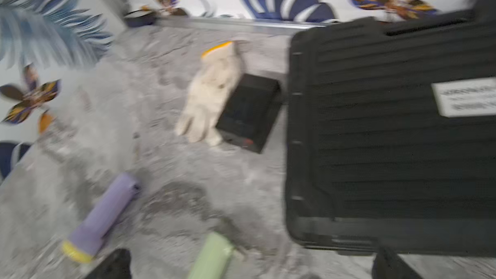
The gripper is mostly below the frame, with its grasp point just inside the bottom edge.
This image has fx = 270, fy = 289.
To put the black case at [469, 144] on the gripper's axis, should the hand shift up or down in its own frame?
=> down
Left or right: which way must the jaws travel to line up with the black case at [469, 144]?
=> right
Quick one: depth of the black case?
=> 0.257 metres
